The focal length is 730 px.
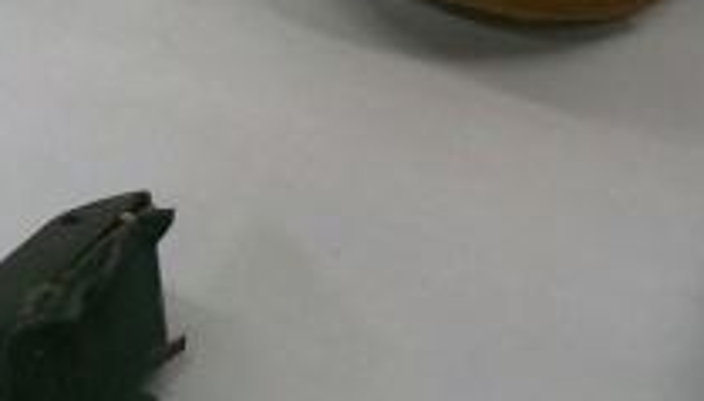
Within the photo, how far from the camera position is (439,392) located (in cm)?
9.8

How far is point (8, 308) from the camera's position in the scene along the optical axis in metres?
0.064

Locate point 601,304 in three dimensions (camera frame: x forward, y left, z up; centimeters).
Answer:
(10.2, -3.6, -1.5)

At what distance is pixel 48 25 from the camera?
5.37 inches

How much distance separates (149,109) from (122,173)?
0.013 meters

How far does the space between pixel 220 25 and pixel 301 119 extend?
0.088 feet

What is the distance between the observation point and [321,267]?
0.108 meters

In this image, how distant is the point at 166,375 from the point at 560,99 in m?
0.075

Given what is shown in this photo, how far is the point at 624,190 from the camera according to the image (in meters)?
0.111

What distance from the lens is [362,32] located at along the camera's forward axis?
0.131m

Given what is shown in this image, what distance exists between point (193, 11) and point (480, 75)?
5.4cm

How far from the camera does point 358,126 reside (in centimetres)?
12.1

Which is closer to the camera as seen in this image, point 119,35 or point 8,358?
point 8,358

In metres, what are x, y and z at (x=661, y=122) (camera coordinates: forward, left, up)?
(0.117, -0.051, 0.013)

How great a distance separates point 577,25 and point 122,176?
8.2cm

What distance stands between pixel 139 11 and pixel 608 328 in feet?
0.322

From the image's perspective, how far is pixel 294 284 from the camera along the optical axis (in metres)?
0.107

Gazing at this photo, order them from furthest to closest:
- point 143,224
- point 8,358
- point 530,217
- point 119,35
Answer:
point 119,35, point 530,217, point 143,224, point 8,358

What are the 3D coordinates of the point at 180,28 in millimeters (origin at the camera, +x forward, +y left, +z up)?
(134, 31, 31)

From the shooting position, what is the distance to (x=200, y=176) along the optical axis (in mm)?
118

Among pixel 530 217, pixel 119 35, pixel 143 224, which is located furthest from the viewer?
pixel 119 35

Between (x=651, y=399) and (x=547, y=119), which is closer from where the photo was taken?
(x=651, y=399)

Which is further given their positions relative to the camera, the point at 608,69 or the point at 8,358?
the point at 608,69
